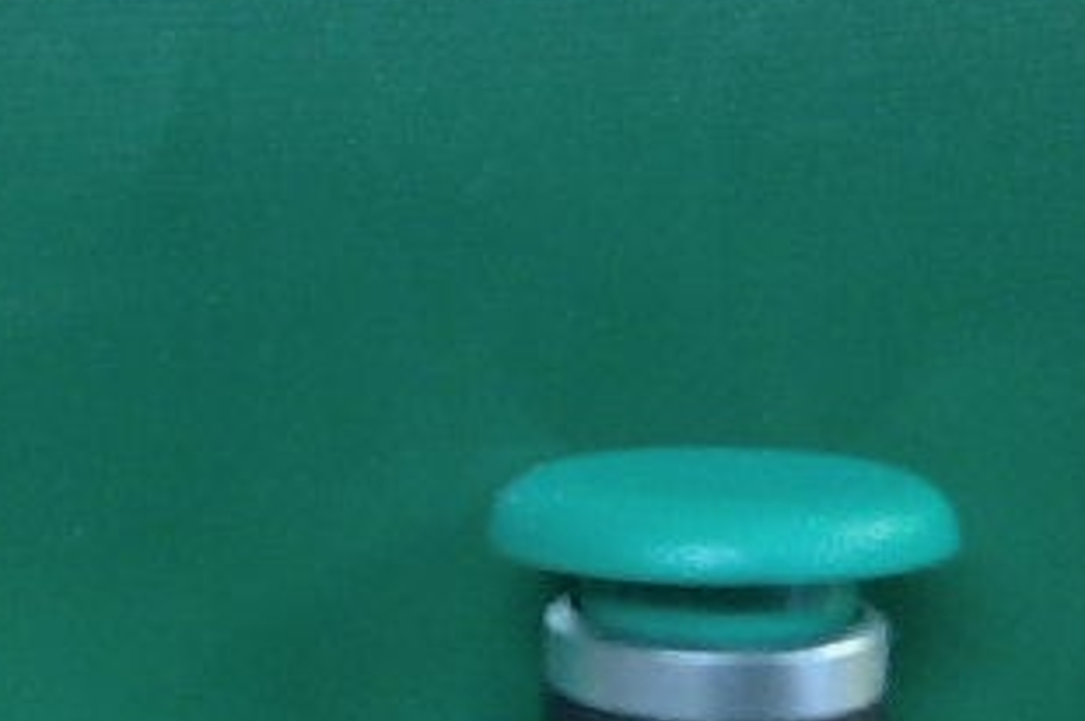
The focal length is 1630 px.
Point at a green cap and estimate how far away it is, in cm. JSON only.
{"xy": [722, 547], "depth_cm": 13.2}
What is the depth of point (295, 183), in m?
0.146
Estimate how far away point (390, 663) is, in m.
0.152
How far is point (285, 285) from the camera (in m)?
0.148
